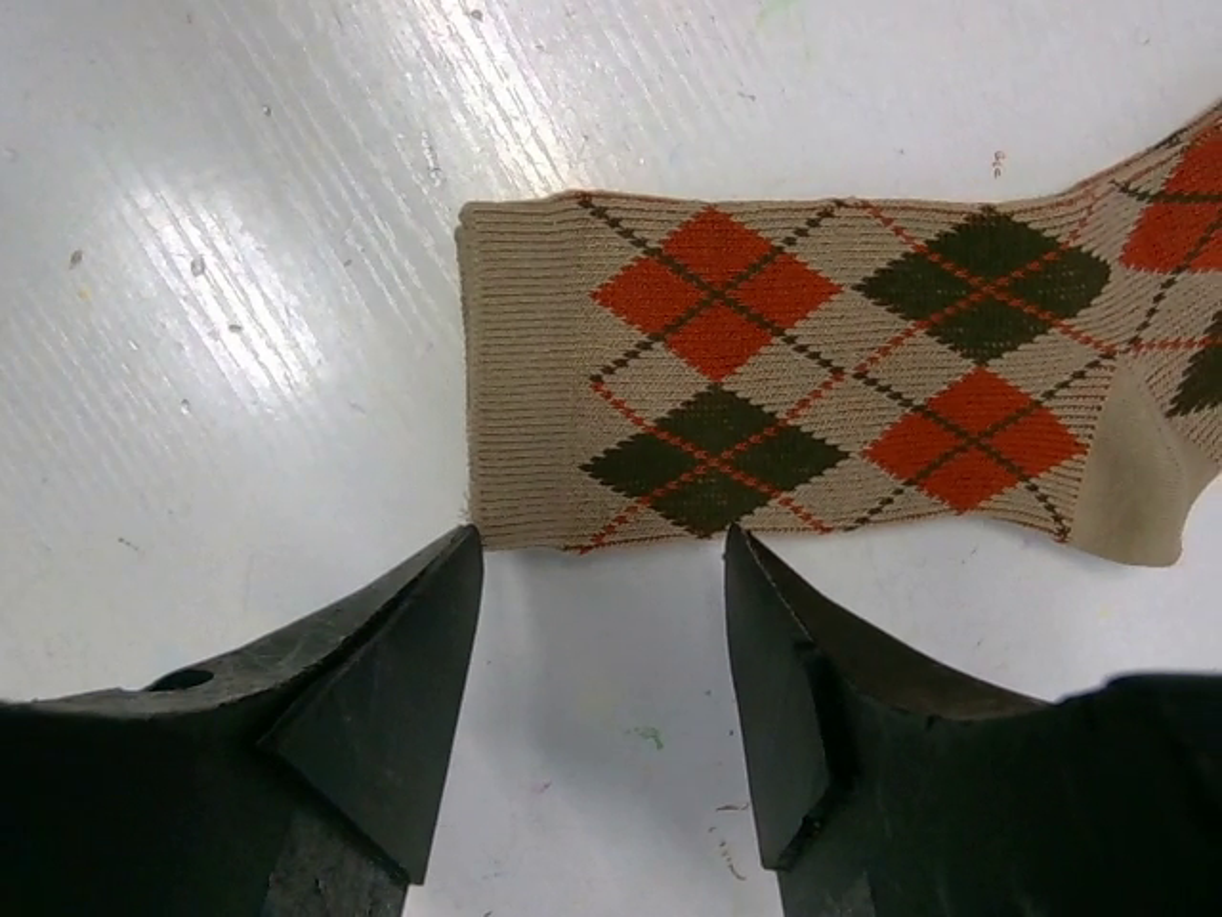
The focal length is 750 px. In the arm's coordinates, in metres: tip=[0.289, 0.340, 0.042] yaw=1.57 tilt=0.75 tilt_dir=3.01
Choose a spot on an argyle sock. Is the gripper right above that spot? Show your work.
Argyle sock: at (821, 384)
Going straight down, the gripper lands at: (591, 521)
Error right in the image ≈ 0.053 m
Error up in the image ≈ 0.031 m
Image right, in the arm's axes = (cos(yaw), sin(yaw)) = (cos(1.57), sin(1.57)) = (0.001, 1.000)
Image up, in the arm's axes = (-sin(yaw), cos(yaw)) = (-1.000, 0.001)
Move = error right · image right + error up · image up = 0.053 · (0.001, 1.000) + 0.031 · (-1.000, 0.001) = (-0.031, 0.053) m
Goal = tip + move = (0.289, 0.340) + (-0.031, 0.053) = (0.258, 0.393) m
Distance to move = √((-0.031)² + 0.053²) = 0.061 m
Lined up (within 0.02 m)? 0.061 ≥ 0.02, so no
